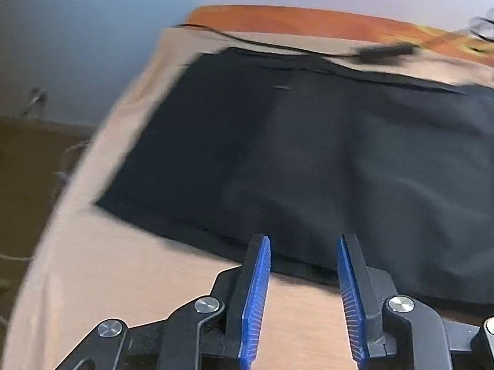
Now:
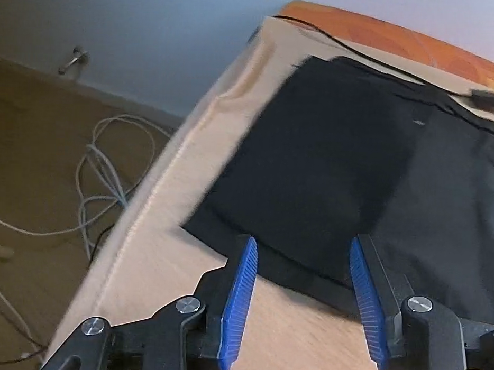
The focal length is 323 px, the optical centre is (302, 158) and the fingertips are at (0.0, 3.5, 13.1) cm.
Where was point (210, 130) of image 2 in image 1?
[116, 131]
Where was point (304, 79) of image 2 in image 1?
[193, 74]
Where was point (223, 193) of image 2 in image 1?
[125, 176]
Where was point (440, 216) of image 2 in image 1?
[301, 165]
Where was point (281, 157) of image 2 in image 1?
[166, 140]
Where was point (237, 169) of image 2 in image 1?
[134, 156]
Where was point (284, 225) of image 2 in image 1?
[167, 191]
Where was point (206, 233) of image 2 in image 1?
[114, 206]
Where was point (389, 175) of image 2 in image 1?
[250, 137]
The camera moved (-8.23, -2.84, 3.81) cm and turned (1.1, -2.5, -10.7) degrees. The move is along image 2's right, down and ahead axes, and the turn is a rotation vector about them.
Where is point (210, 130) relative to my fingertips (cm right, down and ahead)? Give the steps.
Same point in image 1: (116, 131)
Lens distortion: too large to triangulate
Depth by eye ≈ 22.6 cm
Right of the camera ≈ -6.6 cm
Down from the camera ≈ -2.0 cm
From the fingertips = (right, down, depth) − fingertips = (-6.6, -2.0, 22.6) − (0.0, 3.5, 13.1) = (-6.6, -5.5, 9.5) cm
Between the fingers? no
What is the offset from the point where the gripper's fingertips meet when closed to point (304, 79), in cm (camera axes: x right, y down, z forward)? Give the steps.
Same point in image 1: (193, 74)
Lens distortion: too large to triangulate
Depth by eye ≈ 26.9 cm
Right of the camera = (x − centre x) × depth ÷ focal length = (304 − 302) × 26.9 ÷ 323 = 0.2 cm
Down from the camera = (y − centre y) × depth ÷ focal length = (79 − 158) × 26.9 ÷ 323 = -6.6 cm
From the fingertips = (right, down, depth) − fingertips = (0.2, -6.6, 26.9) − (0.0, 3.5, 13.1) = (0.2, -10.1, 13.8) cm
Between the fingers? no
